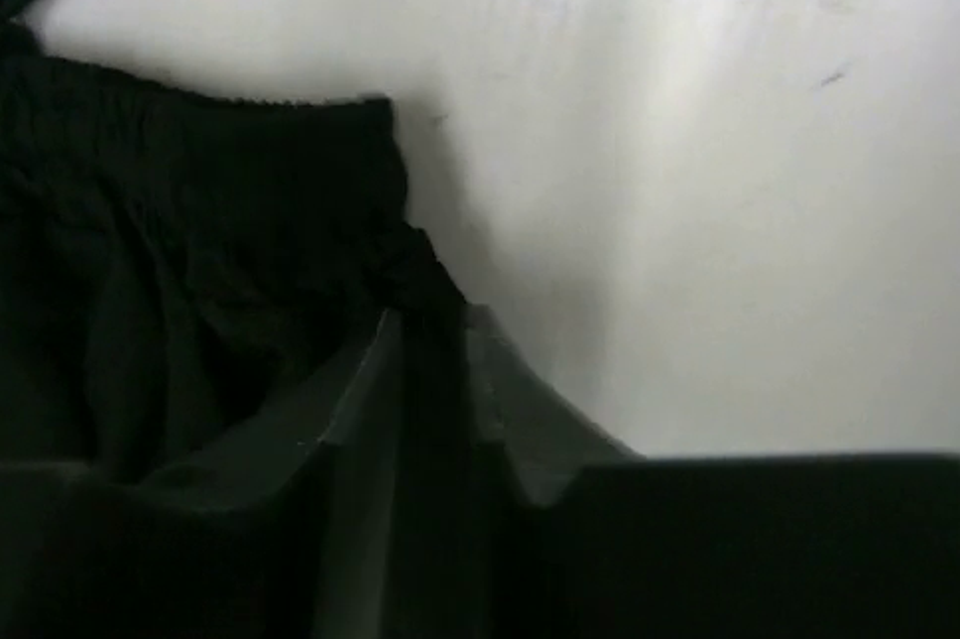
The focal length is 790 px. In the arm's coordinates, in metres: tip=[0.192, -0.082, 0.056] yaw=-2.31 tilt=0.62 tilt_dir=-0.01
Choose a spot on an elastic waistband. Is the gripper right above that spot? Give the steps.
Elastic waistband: at (120, 137)
Where the gripper would land: (504, 246)
Offset right in the picture ≈ -0.094 m
Offset up in the picture ≈ 0.020 m
Picture right, in the arm's axes = (cos(yaw), sin(yaw)) = (cos(-2.31), sin(-2.31)) = (-0.674, -0.739)
Picture up, in the arm's axes = (-sin(yaw), cos(yaw)) = (0.739, -0.674)
Move = offset right * picture right + offset up * picture up = -0.094 * (-0.674, -0.739) + 0.020 * (0.739, -0.674) = (0.078, 0.056) m
New position = tip + move = (0.192, -0.082) + (0.078, 0.056) = (0.270, -0.026) m
Length of the move = sqrt(0.078^2 + 0.056^2) = 0.096 m
Lined up (within 0.02 m)? 0.096 >= 0.02, so no
